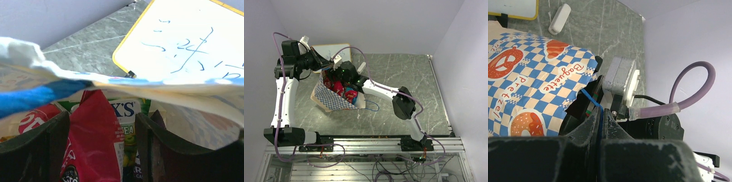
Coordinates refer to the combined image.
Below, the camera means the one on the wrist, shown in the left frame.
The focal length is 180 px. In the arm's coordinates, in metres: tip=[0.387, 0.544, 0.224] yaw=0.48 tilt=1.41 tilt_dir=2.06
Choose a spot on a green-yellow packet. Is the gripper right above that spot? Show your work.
Green-yellow packet: at (131, 117)
Going straight down, the gripper lands at: (112, 159)
Gap right in the image ≈ 0.031 m
Gap up in the image ≈ 0.036 m
Image right, in the arm's axes = (cos(yaw), sin(yaw)) = (cos(0.48), sin(0.48)) = (0.887, 0.462)
Image up, in the arm's axes = (-sin(yaw), cos(yaw)) = (-0.462, 0.887)
Move = gap right × image right + gap up × image up = 0.031 × (0.887, 0.462) + 0.036 × (-0.462, 0.887) = (0.011, 0.046) m
New position = tip + move = (0.387, 0.544) + (0.011, 0.046) = (0.398, 0.590) m
Distance to move = √(0.011² + 0.046²) = 0.047 m
Lined up (within 0.02 m)? 0.047 ≥ 0.02, so no
